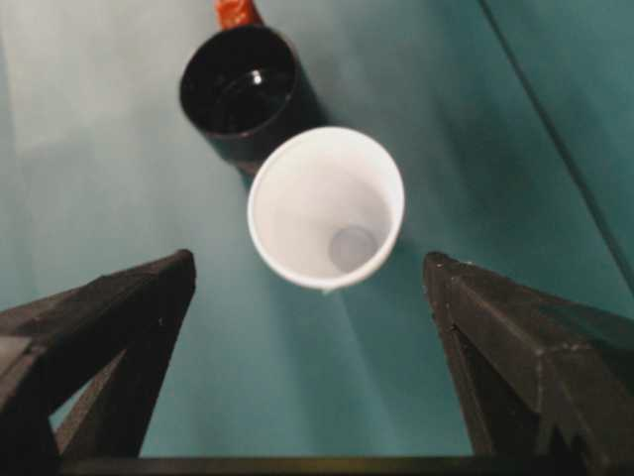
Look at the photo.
(1) Which is closest to the camera between point column 457, row 231 and point column 51, row 180?
Solution: Point column 457, row 231 is nearer.
(2) Looking at this photo, what's the depth of point column 139, row 326?
Solution: The depth is 94 mm.
(3) From this vantage point, how far off is point column 613, row 25?
Solution: Maybe 367 mm.
(4) Does point column 284, row 210 fall at a range of less than 200 mm from the camera? Write 1 for yes and 0 for no.
Solution: 0
(5) Compute the depth of point column 256, row 48 in camera coordinates.
Solution: About 374 mm.
